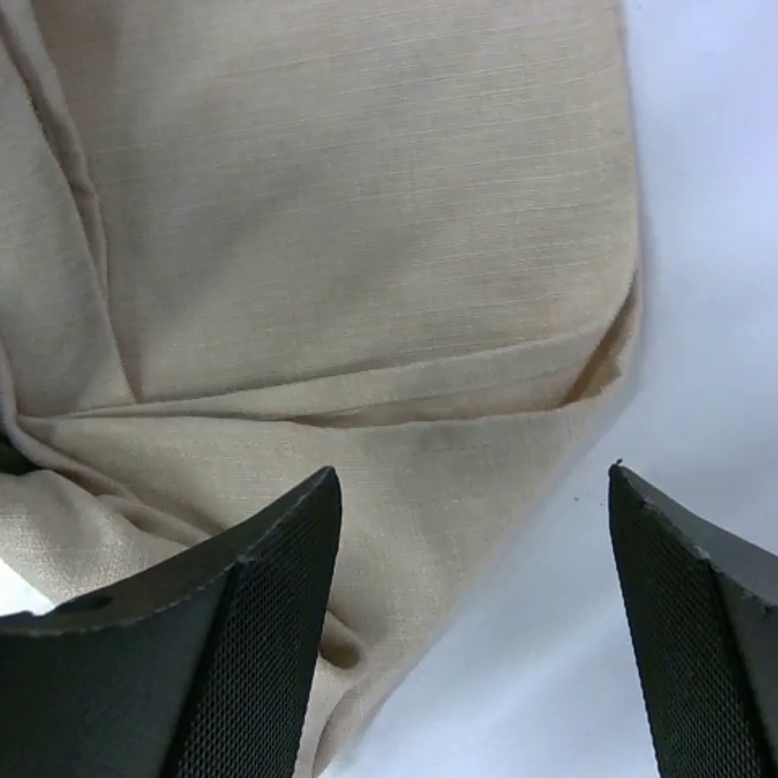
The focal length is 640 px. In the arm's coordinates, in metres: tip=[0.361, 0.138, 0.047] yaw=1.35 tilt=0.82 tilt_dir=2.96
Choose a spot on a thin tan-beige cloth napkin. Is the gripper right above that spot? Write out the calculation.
Thin tan-beige cloth napkin: pixel (282, 239)
Going straight down, the gripper lands at: (477, 455)
Error right in the picture ≈ -0.057 m
Error up in the picture ≈ 0.064 m
Picture right, in the arm's axes = (cos(yaw), sin(yaw)) = (cos(1.35), sin(1.35)) = (0.219, 0.976)
Picture up, in the arm's axes = (-sin(yaw), cos(yaw)) = (-0.976, 0.219)
Move = error right × picture right + error up × picture up = -0.057 × (0.219, 0.976) + 0.064 × (-0.976, 0.219) = (-0.075, -0.042) m
Goal = tip + move = (0.361, 0.138) + (-0.075, -0.042) = (0.286, 0.096) m
Length of the move = √((-0.075)² + (-0.042)²) = 0.086 m
Lined up (within 0.02 m)? 0.086 ≥ 0.02, so no
